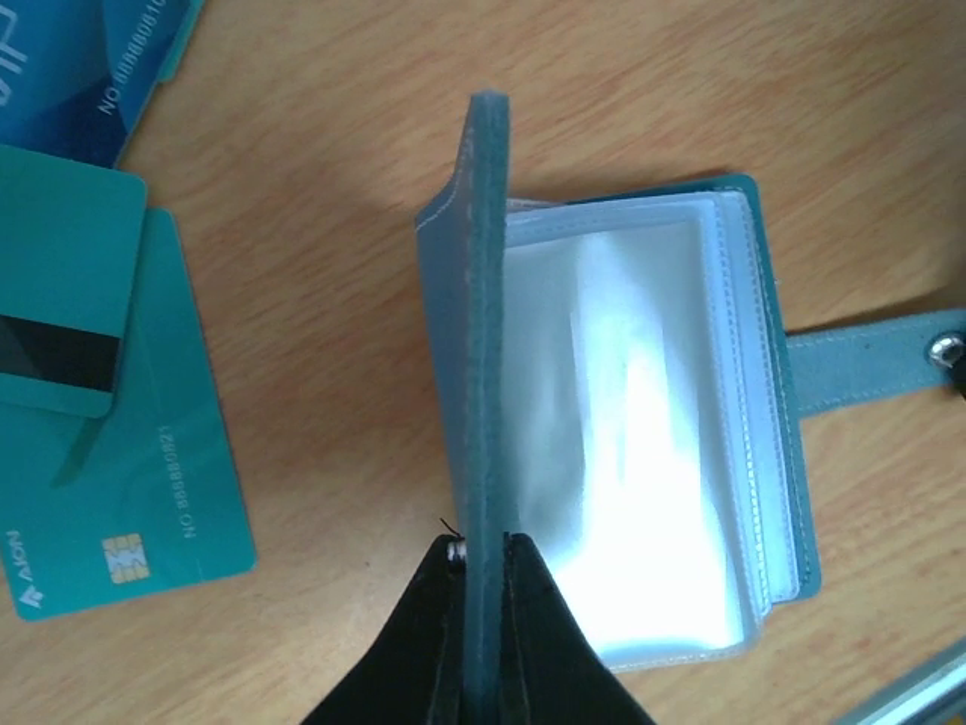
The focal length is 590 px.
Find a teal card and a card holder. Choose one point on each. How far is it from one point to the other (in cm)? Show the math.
Teal card: pixel (71, 218), depth ≈ 12.6 cm
Card holder: pixel (619, 369), depth ≈ 12.4 cm
Difference across the image ≈ 12.2 cm
Depth difference = 12.6 - 12.4 = 0.2 cm
Distance = sqrt(difference across the image^2 + depth difference^2) = sqrt(12.2^2 + 0.2^2) = 12.2 cm
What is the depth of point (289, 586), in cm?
14.0
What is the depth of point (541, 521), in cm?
12.2
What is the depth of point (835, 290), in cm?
15.0
